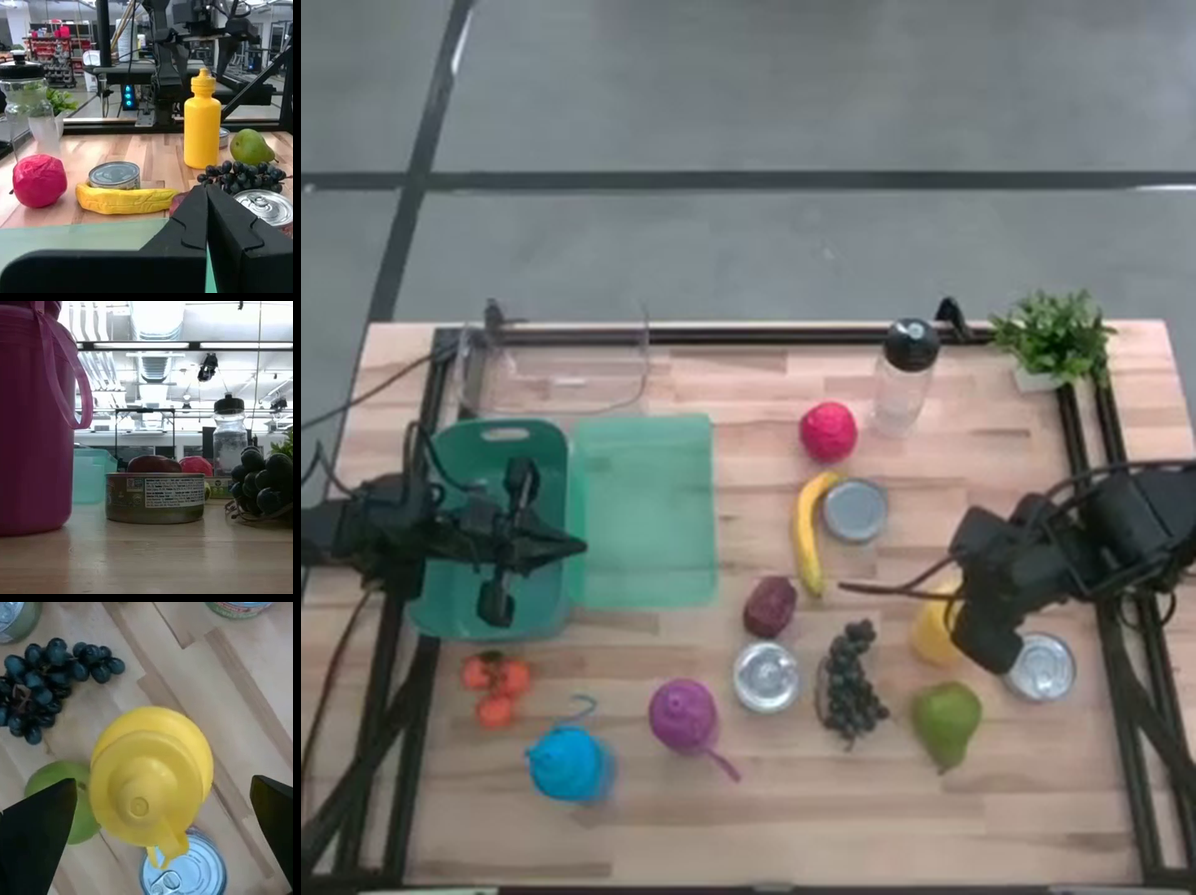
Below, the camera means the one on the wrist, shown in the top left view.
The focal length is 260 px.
[request] What left/right and up/down correction puts the curved banana at pixel (125, 199) dead ahead of the jaws? A rough figure will do. Spell it out.
[reply] nine centimetres to the left / fourteen centimetres down
[request] How far is the red ball at pixel (39, 179) displaced sideways from the gripper fingers? A rough figure will do. Spell it out.
[reply] twenty-two centimetres to the left
[request] How far must I push the gripper forward so the fingertips line up with the curved banana at pixel (125, 199)? A rough figure will do. Spell it out.
[reply] twenty-four centimetres
[request] how much further forward from the jaw tips to the red ball at pixel (39, 179)
A rough figure will do. Spell it out.
[reply] twenty-four centimetres
